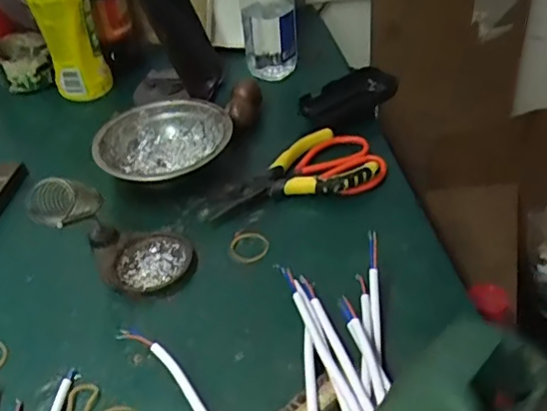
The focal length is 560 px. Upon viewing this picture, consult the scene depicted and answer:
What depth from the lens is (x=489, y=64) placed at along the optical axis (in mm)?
860

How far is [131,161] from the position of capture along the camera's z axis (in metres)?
0.543

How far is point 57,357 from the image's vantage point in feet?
1.292

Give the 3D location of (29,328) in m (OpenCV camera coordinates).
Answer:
(-0.181, 0.091, 0.416)

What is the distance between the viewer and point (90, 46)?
0.616 metres

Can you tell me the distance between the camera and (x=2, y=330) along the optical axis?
0.414 meters

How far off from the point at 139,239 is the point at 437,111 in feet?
2.396

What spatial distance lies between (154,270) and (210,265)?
0.144 ft

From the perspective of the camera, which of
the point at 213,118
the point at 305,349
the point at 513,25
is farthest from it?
the point at 513,25

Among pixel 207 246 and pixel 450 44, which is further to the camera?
pixel 450 44

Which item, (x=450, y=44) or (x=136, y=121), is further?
(x=450, y=44)

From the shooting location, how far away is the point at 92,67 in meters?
0.627

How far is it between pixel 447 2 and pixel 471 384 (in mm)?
666

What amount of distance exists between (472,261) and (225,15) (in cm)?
63.0

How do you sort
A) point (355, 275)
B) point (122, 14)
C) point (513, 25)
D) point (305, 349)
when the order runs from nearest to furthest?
point (305, 349) → point (355, 275) → point (122, 14) → point (513, 25)

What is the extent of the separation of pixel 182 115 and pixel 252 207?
138 mm

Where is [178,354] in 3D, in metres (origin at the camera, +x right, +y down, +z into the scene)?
(-0.064, 0.100, 0.376)

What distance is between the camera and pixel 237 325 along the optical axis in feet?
1.313

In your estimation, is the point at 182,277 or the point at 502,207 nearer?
the point at 182,277

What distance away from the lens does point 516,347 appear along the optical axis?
0.184 meters

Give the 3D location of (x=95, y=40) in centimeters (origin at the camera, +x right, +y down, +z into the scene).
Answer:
(-19.6, -18.2, 61.9)

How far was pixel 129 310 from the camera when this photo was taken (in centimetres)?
41.7

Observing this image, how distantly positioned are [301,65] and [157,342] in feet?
1.274
